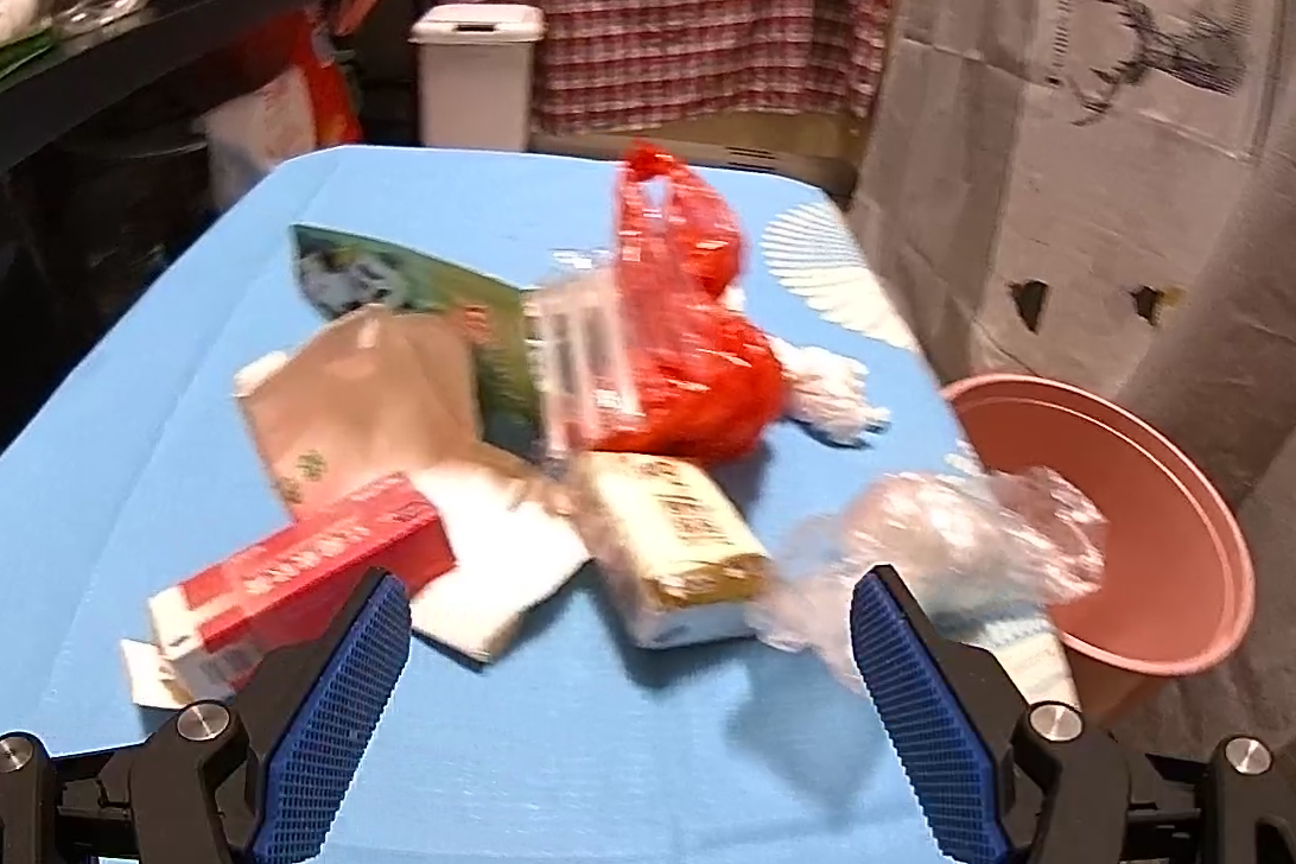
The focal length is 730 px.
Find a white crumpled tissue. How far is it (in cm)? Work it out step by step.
Pixel: (830, 391)
Endpoints: (810, 431), (838, 354)
Size in pixels = √((838 - 810)² + (431 - 354)²) = 82 px
True size ≈ 4.1 cm
Depth = focal length · true size / size in pixels = 730 · 4.1 / 82 = 36.5 cm
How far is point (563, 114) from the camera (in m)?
1.265
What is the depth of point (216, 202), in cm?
63.0
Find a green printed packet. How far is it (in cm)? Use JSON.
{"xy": [408, 290], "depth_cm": 27.7}
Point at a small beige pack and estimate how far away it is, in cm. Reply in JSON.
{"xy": [675, 545], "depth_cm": 23.2}
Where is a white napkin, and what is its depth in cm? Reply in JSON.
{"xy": [503, 563], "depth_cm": 24.8}
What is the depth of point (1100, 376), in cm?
61.0
